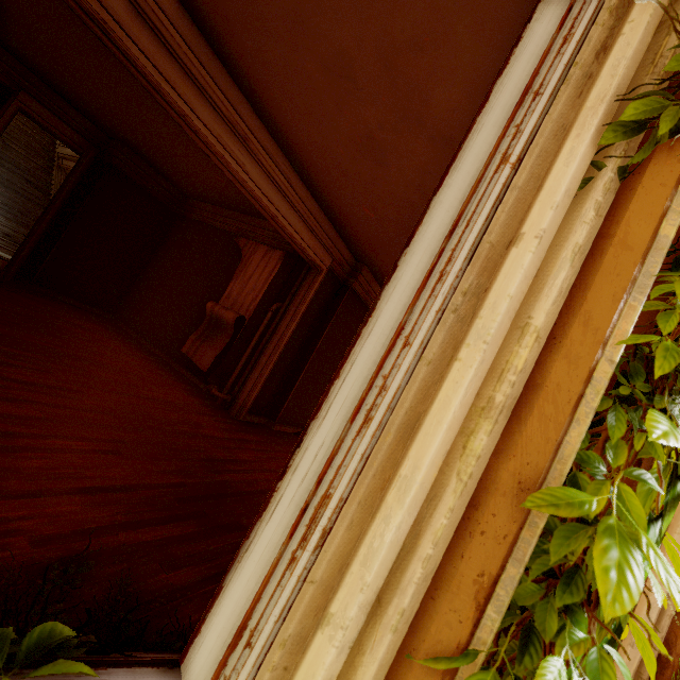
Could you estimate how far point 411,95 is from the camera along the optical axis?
2826 mm

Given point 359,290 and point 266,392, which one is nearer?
point 266,392

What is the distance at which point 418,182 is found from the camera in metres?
3.81

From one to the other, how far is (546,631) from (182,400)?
559 centimetres

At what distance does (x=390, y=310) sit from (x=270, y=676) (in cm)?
96

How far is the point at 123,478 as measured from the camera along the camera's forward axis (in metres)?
2.68

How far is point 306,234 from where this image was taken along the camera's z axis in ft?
18.7

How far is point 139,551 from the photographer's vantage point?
207 centimetres

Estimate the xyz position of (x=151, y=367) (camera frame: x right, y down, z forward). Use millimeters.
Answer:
(-3571, 513, 6438)

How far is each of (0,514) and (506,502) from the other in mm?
2492

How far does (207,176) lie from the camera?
277 inches

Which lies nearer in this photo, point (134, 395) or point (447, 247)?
point (447, 247)

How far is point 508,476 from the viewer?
0.79 metres

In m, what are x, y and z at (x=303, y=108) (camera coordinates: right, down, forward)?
(-0.39, -2.48, 3.65)

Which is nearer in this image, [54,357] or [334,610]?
[334,610]

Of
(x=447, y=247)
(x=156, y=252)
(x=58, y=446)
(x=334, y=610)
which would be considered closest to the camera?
(x=334, y=610)

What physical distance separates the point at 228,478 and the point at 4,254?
10.7m

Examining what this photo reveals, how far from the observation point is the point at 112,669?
86cm

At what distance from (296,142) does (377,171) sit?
3.77ft

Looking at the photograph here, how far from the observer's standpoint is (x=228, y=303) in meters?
7.45

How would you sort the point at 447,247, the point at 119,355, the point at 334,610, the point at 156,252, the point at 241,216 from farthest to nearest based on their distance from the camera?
the point at 156,252 > the point at 241,216 > the point at 119,355 > the point at 447,247 > the point at 334,610

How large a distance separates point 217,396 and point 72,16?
5.77 metres

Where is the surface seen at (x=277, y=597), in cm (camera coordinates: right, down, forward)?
(-15, 62, 82)
